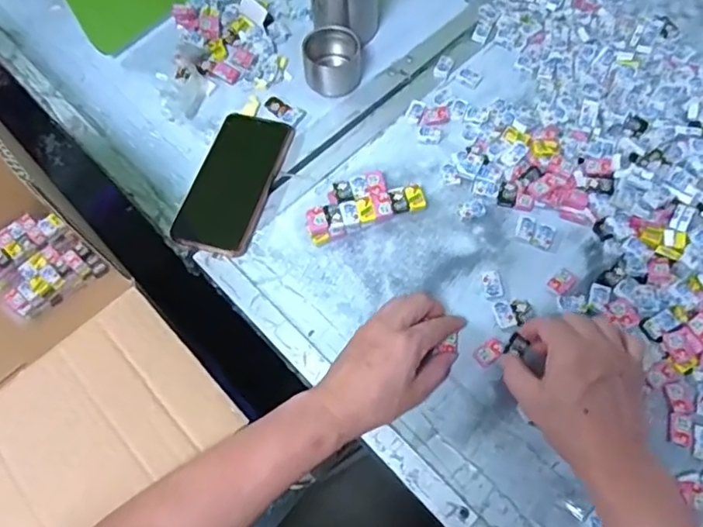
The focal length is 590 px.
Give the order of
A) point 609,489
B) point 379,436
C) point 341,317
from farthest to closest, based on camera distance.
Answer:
point 341,317, point 379,436, point 609,489

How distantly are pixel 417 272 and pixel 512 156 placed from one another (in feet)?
0.521

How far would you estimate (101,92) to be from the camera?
0.681 meters

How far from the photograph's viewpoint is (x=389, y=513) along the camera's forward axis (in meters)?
0.574

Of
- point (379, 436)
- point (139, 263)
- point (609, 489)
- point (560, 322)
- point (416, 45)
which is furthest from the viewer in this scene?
point (139, 263)

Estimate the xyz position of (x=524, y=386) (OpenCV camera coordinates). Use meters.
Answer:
(0.135, 0.096, 0.459)

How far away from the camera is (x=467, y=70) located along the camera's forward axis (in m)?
0.675

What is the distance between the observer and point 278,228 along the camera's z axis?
605 millimetres

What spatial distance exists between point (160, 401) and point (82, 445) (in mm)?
70

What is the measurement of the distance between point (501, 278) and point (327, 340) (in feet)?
0.578

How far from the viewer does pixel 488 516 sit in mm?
477

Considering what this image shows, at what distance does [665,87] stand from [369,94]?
0.310m

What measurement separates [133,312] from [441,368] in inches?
10.83

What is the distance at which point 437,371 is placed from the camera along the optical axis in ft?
1.678

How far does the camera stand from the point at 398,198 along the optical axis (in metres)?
0.588

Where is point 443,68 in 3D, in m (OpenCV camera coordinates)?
(0.105, -0.223, 0.676)

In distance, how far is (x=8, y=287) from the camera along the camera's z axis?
2.591 feet

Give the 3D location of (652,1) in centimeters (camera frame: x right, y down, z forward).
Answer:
(36.2, -31.4, 70.8)

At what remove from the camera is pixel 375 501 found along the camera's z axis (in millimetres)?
579

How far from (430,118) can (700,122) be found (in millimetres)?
266

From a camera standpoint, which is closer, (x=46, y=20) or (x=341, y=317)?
(x=341, y=317)

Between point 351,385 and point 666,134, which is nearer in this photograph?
point 351,385

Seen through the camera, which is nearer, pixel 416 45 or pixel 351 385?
pixel 351 385
